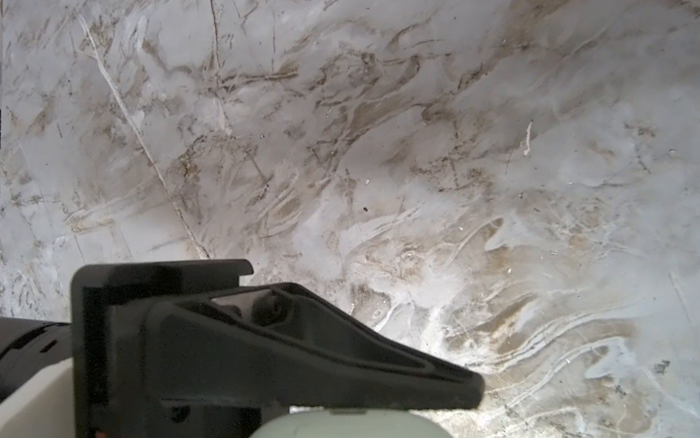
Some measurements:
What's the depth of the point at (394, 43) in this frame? Around 31.3 cm.
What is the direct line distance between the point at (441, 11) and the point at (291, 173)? approx 15.2 cm
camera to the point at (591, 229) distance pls It's about 25.5 cm away.
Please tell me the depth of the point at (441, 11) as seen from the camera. Roughly 29.8 cm from the viewpoint.
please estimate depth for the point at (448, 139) 29.5 cm, roughly.
